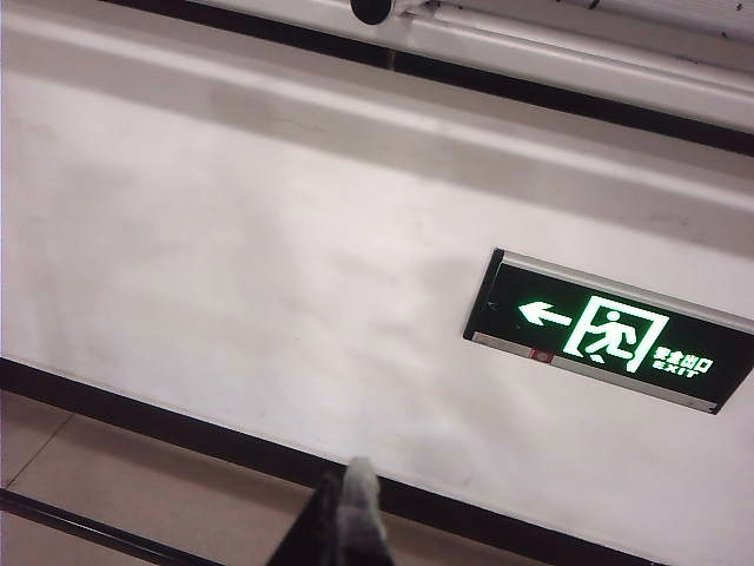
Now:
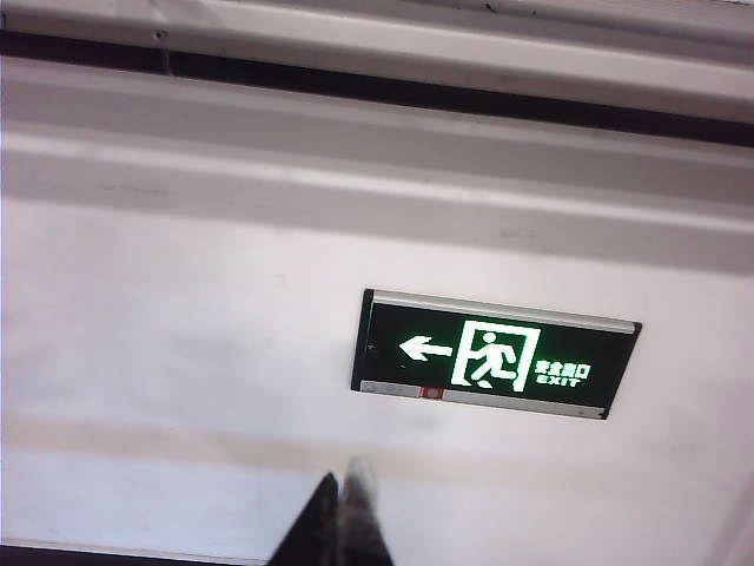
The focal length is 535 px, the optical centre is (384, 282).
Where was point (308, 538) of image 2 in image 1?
on the gripper
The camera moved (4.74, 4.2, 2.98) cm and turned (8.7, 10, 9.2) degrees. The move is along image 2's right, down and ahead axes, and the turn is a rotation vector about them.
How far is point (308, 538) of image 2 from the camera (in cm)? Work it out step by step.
Same point in image 1: it moves with the camera, so can't triangulate
Estimated depth ~ 8.4 cm
